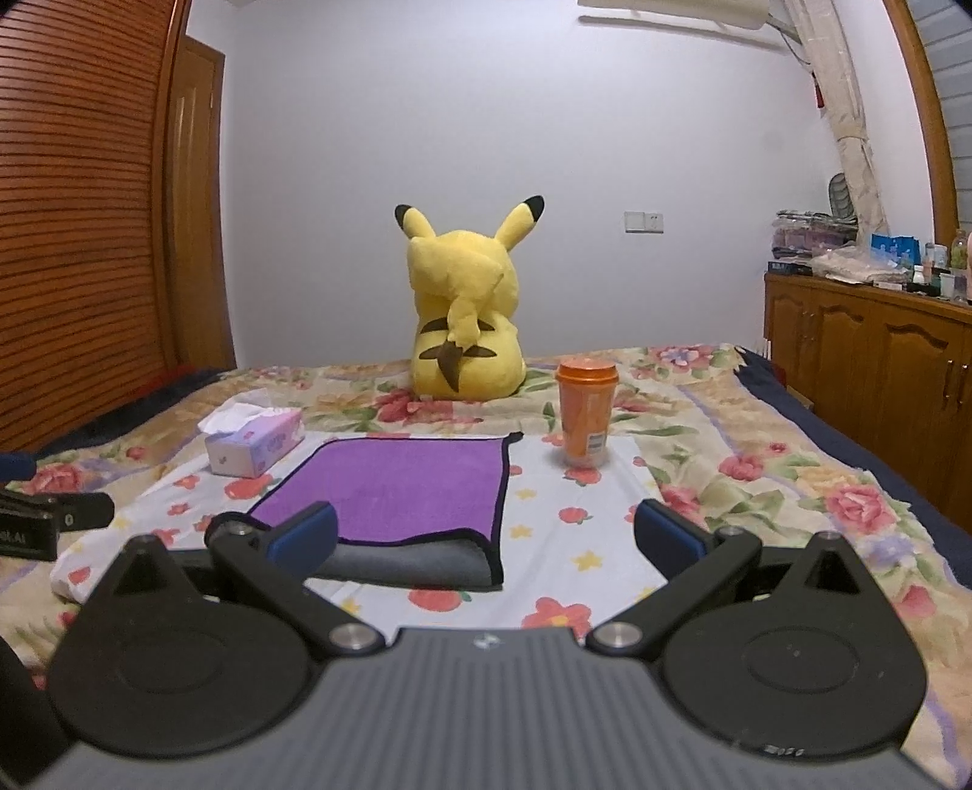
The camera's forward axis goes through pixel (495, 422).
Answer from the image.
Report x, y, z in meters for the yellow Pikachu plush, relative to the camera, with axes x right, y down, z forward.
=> -0.044, -0.088, 0.889
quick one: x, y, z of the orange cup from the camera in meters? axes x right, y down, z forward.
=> 0.122, -0.021, 0.543
